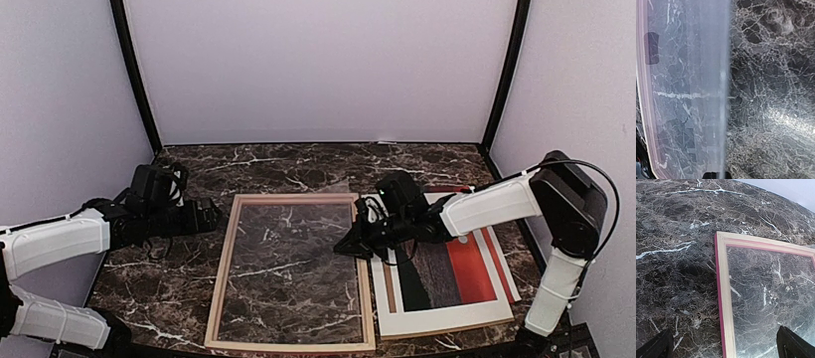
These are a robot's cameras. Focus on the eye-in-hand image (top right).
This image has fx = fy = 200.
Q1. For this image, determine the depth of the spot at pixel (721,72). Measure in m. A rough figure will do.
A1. About 0.17 metres.

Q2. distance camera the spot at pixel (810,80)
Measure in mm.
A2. It's 107 millimetres away.

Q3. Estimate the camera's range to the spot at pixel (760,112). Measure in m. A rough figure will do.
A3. 0.14 metres, roughly.

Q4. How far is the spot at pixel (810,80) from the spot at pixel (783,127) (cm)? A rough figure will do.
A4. About 4 centimetres, straight-line.

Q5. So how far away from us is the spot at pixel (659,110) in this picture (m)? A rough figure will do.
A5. Its depth is about 0.30 metres.

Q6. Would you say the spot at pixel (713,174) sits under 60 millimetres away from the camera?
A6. No

